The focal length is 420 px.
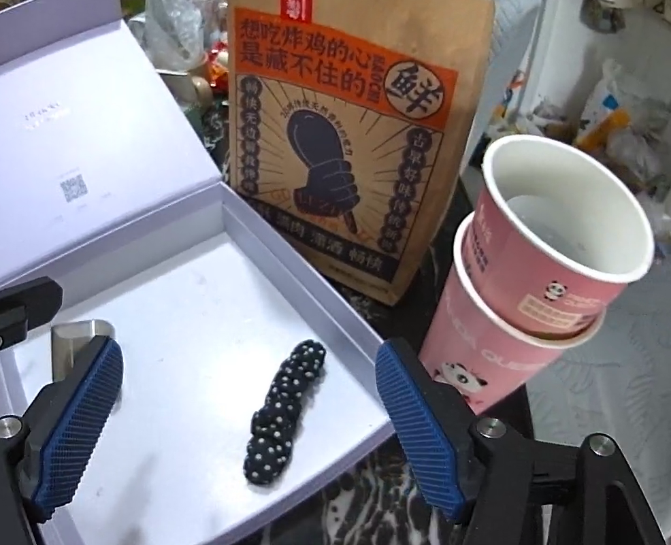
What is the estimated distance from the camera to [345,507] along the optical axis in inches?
9.08

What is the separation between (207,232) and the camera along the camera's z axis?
1.114ft

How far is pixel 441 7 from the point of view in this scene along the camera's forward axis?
16.4cm

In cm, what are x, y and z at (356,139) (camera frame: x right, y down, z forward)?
(1.4, -7.9, 24.4)

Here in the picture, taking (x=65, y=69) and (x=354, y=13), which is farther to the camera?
(x=65, y=69)

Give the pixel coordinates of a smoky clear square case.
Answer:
(77, 344)

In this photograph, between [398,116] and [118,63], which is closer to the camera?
[398,116]

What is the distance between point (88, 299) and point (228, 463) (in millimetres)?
173

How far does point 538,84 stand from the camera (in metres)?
1.663

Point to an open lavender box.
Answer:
(292, 254)

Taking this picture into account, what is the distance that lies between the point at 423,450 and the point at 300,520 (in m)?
0.176

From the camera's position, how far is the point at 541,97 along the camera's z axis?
1.720 metres

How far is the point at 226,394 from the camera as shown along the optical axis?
0.265 metres

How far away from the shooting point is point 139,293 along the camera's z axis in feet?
0.997

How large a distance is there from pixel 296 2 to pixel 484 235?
154 mm

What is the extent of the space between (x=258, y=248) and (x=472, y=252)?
0.183 meters

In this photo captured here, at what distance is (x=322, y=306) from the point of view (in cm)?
27.8

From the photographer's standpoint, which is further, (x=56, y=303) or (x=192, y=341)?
(x=192, y=341)

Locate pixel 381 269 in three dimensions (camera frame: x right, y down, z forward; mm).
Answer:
(34, -2, 305)

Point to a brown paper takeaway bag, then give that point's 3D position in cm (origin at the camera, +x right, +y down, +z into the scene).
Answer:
[346,103], at (0.9, -9.6, 22.8)
